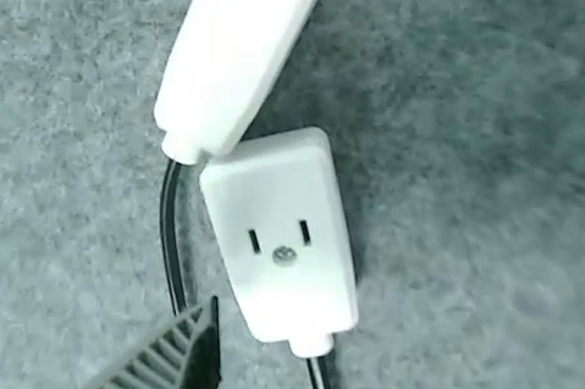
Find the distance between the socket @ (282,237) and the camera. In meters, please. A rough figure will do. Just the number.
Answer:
0.13
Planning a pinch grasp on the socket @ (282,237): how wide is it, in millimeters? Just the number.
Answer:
30
